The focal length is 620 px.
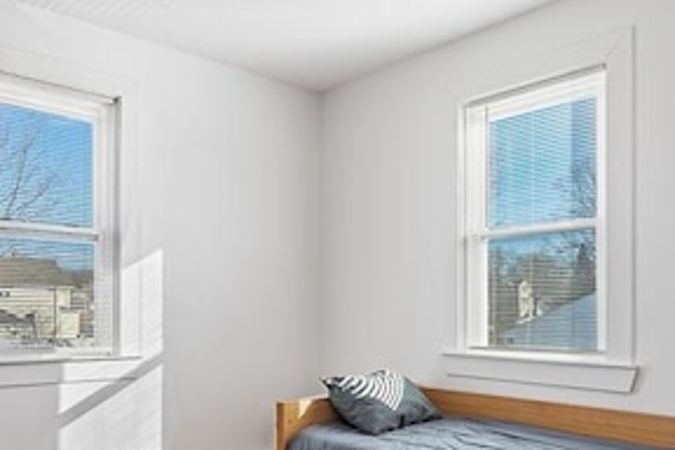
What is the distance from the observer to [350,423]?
305cm

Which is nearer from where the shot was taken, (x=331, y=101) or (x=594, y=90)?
(x=594, y=90)

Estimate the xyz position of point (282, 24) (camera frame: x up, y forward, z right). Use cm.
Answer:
(107, 353, -31)

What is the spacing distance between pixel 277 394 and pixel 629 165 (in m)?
2.51

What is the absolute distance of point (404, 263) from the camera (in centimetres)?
394

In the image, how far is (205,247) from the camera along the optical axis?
3.86 m

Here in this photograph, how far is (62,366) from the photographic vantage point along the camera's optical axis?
122 inches

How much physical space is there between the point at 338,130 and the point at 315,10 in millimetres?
1196

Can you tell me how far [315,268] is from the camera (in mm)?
4470

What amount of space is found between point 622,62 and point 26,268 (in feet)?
10.1

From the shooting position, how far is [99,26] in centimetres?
346

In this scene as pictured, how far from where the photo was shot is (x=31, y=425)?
2.96m

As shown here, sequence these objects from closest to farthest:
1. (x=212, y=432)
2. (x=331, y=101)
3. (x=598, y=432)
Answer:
(x=598, y=432) < (x=212, y=432) < (x=331, y=101)

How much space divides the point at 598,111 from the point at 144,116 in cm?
242

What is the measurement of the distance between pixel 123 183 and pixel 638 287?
8.81ft

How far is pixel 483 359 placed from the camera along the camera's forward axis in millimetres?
3422

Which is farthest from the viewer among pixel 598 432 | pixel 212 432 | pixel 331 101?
pixel 331 101

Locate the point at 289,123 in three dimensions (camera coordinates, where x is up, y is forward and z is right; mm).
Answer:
(686, 4432, -347)

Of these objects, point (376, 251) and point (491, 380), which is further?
point (376, 251)

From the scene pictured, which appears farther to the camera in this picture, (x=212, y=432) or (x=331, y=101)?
(x=331, y=101)

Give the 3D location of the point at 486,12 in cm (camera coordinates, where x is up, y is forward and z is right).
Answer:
(108, 345, 76)

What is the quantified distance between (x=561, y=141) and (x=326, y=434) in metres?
1.92

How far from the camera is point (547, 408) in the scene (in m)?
3.11
